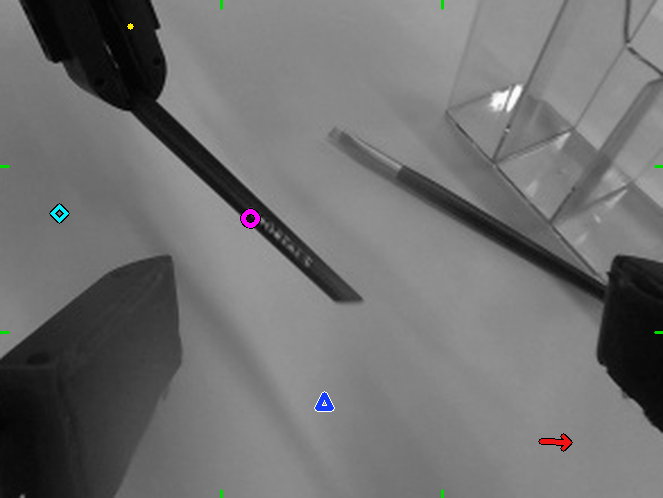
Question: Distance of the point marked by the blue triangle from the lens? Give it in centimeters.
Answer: roughly 17.7 cm

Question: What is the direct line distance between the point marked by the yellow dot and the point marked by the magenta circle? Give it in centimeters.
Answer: roughly 6.8 cm

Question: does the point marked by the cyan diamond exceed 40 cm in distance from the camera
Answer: no

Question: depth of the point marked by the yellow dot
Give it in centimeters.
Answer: roughly 14.4 cm

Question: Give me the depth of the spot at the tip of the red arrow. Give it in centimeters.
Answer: roughly 17.2 cm

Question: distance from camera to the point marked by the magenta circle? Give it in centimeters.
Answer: roughly 13.7 cm

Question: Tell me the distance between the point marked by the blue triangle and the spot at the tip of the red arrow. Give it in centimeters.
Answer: roughly 8.8 cm

